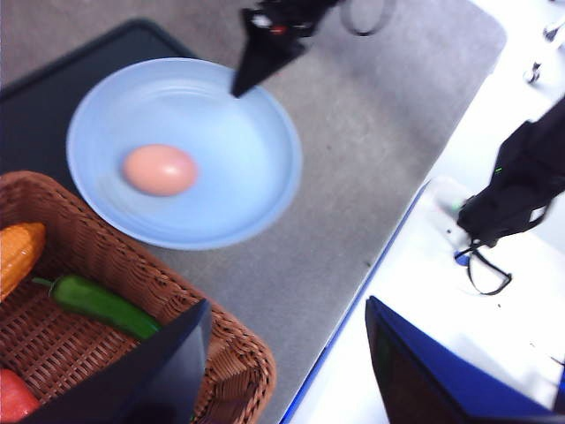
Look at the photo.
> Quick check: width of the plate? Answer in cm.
About 20.7 centimetres.
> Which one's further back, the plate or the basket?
The plate.
